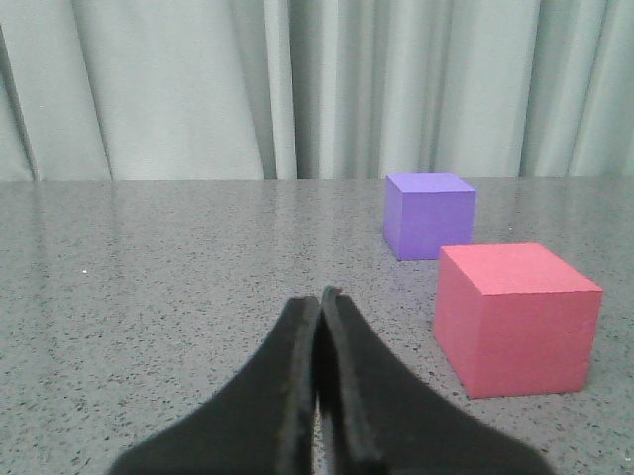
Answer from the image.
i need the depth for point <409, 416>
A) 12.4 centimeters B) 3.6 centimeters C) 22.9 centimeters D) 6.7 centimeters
D
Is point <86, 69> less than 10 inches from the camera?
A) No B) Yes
A
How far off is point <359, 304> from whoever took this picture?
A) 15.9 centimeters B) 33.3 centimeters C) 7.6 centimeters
B
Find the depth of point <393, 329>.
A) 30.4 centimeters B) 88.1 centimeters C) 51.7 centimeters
A
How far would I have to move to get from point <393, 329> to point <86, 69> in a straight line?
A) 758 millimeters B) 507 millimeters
B
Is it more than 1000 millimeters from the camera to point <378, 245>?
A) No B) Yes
A
